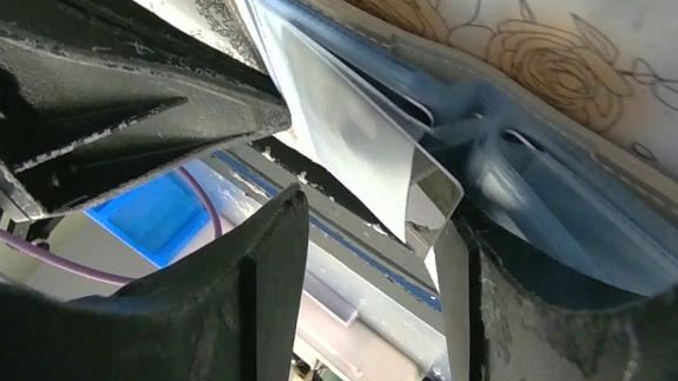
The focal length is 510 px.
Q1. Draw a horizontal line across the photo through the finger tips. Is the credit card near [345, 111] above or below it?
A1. Above.

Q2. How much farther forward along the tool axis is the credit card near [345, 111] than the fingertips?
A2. Approx. 6 millimetres.

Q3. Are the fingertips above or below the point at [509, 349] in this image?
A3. Above.

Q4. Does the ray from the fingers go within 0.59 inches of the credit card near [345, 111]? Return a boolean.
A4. false

